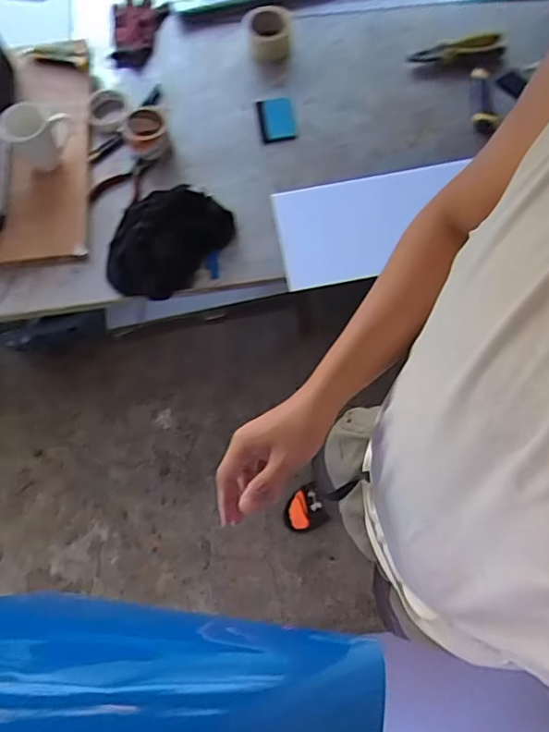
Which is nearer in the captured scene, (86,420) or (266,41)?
(266,41)

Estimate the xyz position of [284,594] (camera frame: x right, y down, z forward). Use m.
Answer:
(0.026, 0.619, 1.497)

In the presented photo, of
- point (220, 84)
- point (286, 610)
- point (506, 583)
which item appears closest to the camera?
point (506, 583)

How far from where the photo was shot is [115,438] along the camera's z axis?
165.3cm

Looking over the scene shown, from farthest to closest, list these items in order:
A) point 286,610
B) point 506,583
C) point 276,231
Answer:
point 286,610 → point 276,231 → point 506,583

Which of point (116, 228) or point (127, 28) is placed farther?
point (127, 28)

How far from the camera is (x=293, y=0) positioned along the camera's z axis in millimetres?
1156

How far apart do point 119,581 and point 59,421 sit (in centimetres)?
55.0

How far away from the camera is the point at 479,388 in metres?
0.349

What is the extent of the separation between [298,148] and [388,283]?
0.630 m

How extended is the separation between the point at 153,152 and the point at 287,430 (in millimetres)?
736

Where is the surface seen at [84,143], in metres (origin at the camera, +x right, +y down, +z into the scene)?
(-0.374, -0.437, 1.089)

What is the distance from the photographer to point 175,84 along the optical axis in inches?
44.13

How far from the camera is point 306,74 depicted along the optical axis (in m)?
1.116

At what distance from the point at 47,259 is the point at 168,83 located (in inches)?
17.51

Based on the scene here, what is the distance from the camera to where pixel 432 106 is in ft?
3.491

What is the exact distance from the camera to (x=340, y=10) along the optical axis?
1.160m

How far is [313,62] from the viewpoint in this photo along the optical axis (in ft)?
3.680

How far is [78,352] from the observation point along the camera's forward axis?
176.8 cm

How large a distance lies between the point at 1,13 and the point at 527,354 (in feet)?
4.879

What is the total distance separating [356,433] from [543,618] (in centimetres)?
44.9

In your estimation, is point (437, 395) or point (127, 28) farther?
point (127, 28)

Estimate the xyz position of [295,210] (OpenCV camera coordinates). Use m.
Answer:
(0.038, -0.284, 1.009)
